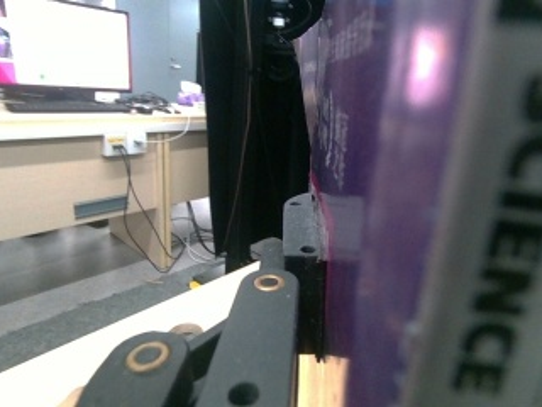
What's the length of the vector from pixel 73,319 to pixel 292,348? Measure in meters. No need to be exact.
That's roughly 1.60 meters.
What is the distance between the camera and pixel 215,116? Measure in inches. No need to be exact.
Roughly 58 inches from the viewpoint.
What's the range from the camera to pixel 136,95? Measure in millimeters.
1850 millimeters, roughly.
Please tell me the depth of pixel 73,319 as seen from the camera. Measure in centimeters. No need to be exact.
Pixel 73,319 sits about 141 centimeters away.
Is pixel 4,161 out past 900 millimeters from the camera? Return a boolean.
True
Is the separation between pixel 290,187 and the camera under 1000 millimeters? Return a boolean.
False
